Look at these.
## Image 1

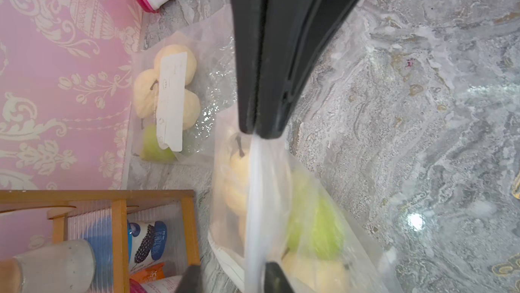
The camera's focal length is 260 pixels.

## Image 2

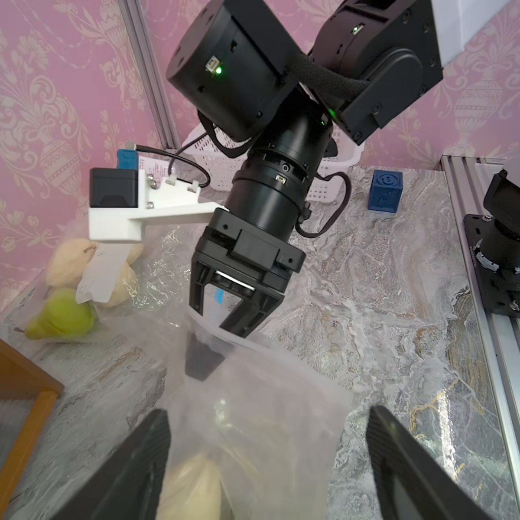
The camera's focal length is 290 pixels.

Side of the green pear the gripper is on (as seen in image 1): right
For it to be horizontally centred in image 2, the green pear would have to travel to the right.
